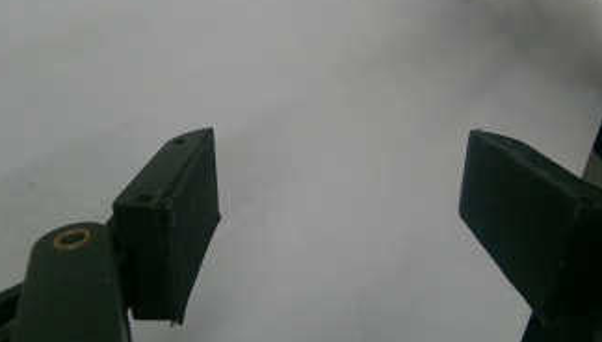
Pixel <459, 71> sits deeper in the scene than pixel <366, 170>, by 7.1 cm.
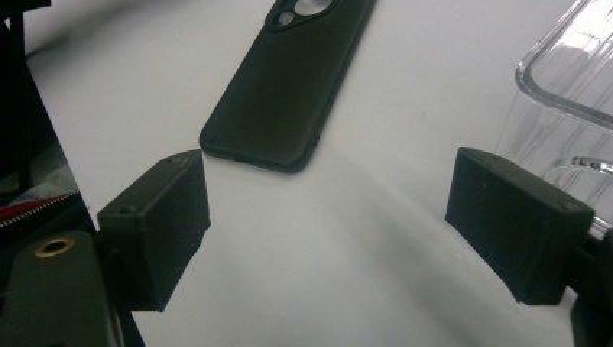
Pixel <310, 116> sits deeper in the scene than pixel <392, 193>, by 2.7 cm.
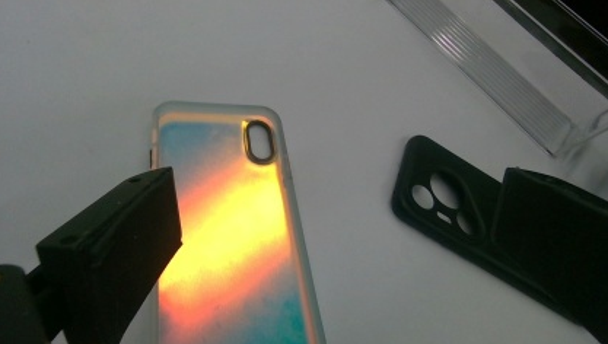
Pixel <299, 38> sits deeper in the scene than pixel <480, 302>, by 7.0 cm.
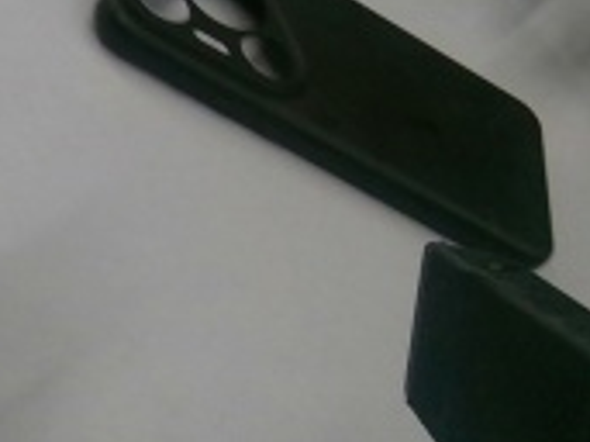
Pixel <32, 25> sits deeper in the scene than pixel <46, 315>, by 4.2 cm.
